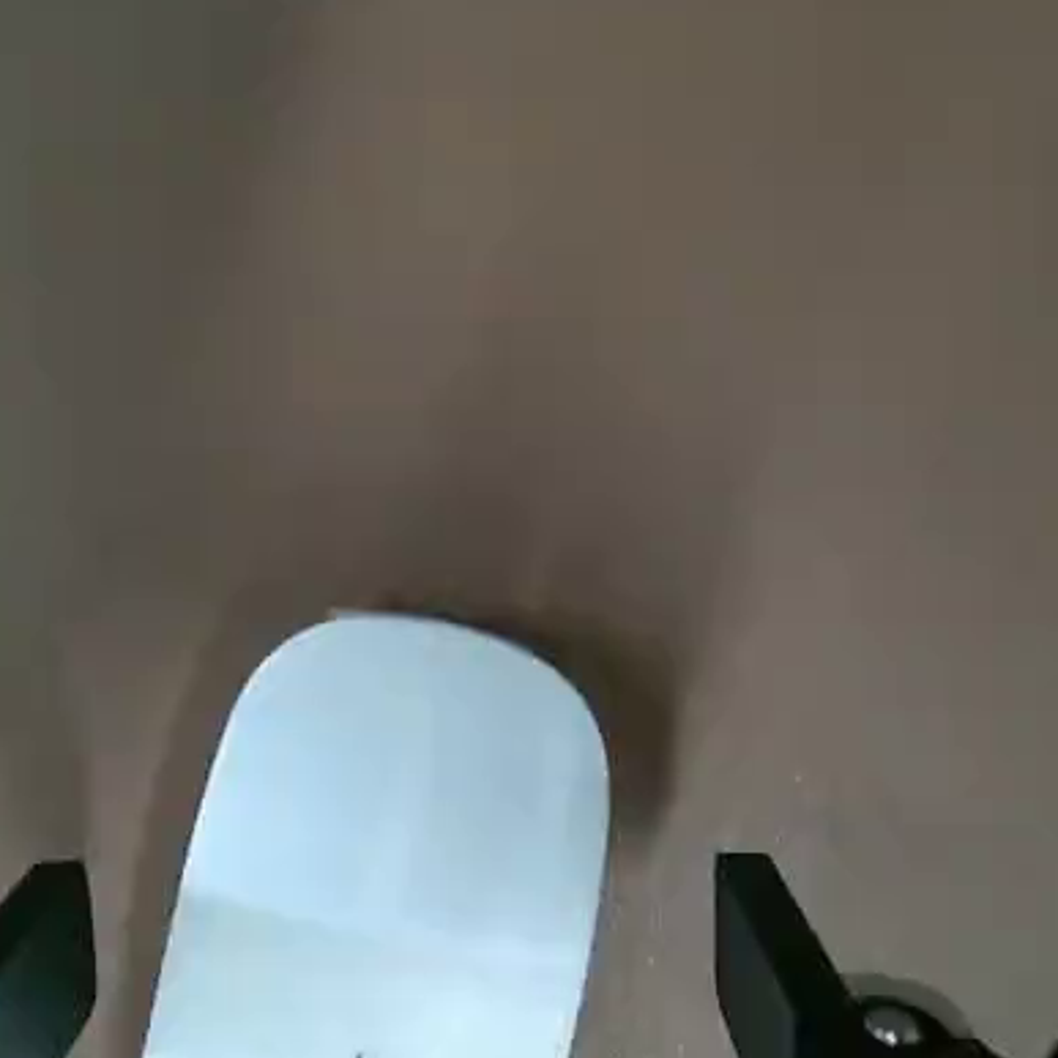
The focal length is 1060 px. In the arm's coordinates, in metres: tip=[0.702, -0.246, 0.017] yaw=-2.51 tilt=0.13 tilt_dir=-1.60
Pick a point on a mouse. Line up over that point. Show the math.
Mouse: pixel (386, 906)
Going straight down, the gripper lands at: (413, 867)
Offset right in the image: about -0.004 m
Offset up in the image: about -0.003 m
Image right, in the arm's axes = (cos(yaw), sin(yaw)) = (cos(-2.51), sin(-2.51)) = (-0.807, -0.590)
Image up, in the arm's axes = (-sin(yaw), cos(yaw)) = (0.590, -0.807)
Move = offset right * image right + offset up * image up = -0.004 * (-0.807, -0.590) + (-0.003) * (0.590, -0.807) = (0.001, 0.005) m
Goal = tip + move = (0.702, -0.246) + (0.001, 0.005) = (0.703, -0.241) m
Distance to move = sqrt(0.001^2 + 0.005^2) = 0.005 m
Lined up before moving (within 0.02 m)? 0.005 < 0.02, so yes
